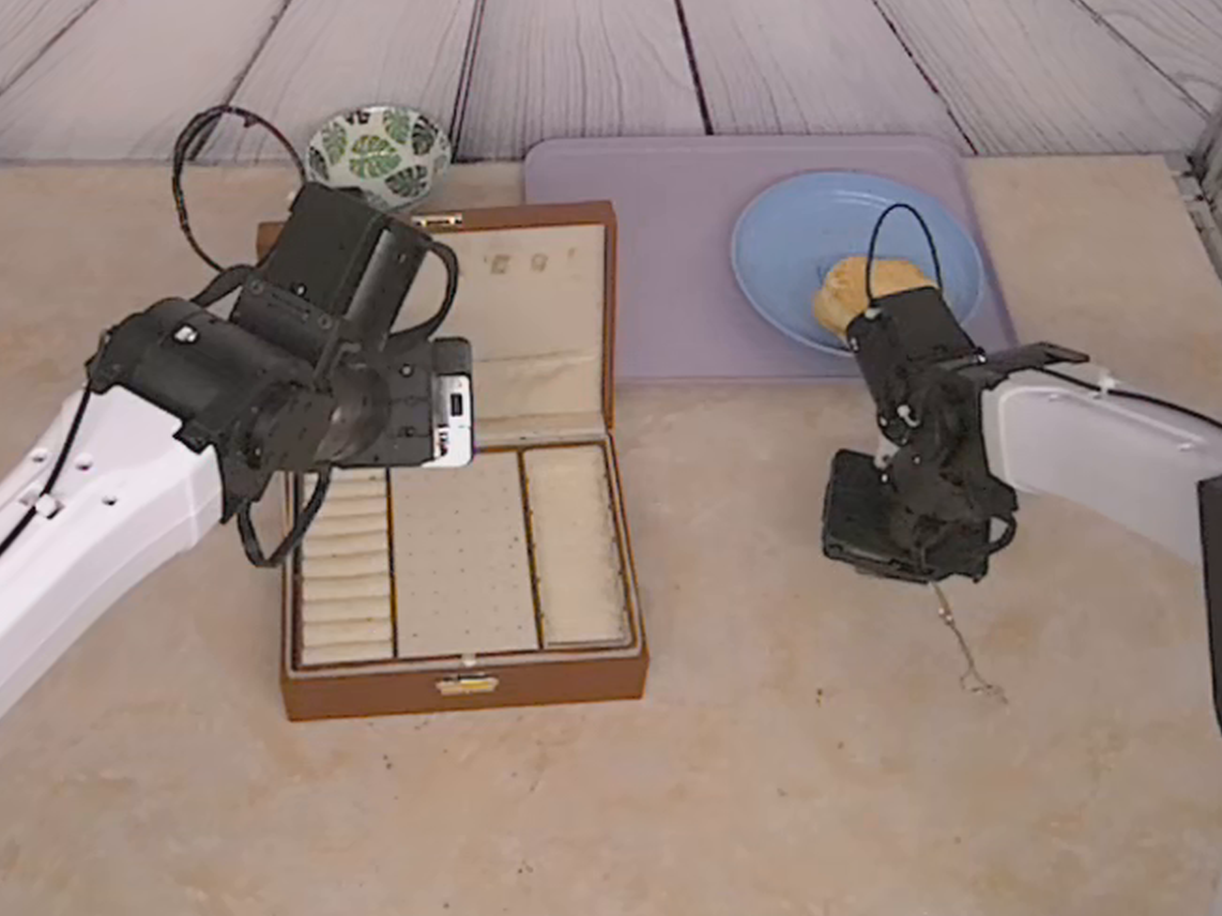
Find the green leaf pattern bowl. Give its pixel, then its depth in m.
(391, 152), 1.217 m
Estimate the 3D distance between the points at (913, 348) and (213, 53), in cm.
63.5
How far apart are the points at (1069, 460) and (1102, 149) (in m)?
0.689
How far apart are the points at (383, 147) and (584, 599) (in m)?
0.462
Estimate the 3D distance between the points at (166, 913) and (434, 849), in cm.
16.3
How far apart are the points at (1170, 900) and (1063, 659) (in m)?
0.153
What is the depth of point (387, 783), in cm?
89.1
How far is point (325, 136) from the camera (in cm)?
120.4
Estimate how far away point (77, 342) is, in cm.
113.0
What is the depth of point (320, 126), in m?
1.208
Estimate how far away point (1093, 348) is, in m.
1.110
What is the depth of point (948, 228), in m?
1.155
